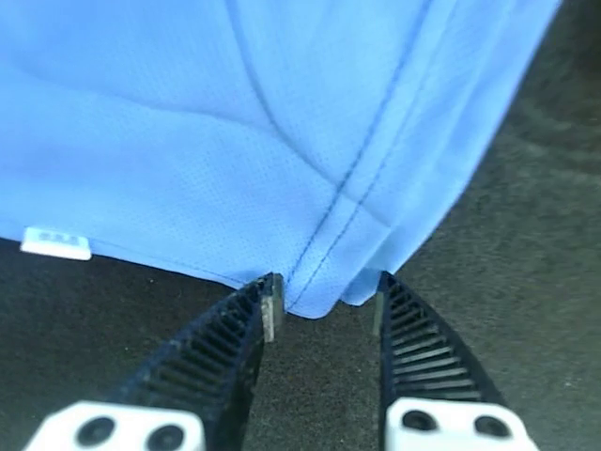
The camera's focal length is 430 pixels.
- Could you check if the blue shirt @ column 283, row 141 is closer to the camera than 6.7 centimeters? Return a boolean.
- false
- Could you check if the small white label @ column 56, row 242 is closer to the camera than 6 centimeters? Return a boolean.
- false
- Could you check if the spot at pixel column 198, row 25 is closer to the camera than 30 centimeters? Return a boolean.
- true
- Could you check if the spot at pixel column 14, row 103 is closer to the camera than 20 centimeters? Return a boolean.
- true
- Could you check if the spot at pixel column 519, row 178 is closer to the camera than 20 centimeters? Return a boolean.
- true
- Could you check if the spot at pixel column 448, row 196 is closer to the camera than 8 centimeters? Return a boolean.
- false
- please estimate depth for the spot at pixel column 419, row 194
- The depth is 12.7 centimeters.
- Which is the more distant of the spot at pixel column 464, row 305 and the spot at pixel column 439, row 96?
- It's the spot at pixel column 464, row 305.
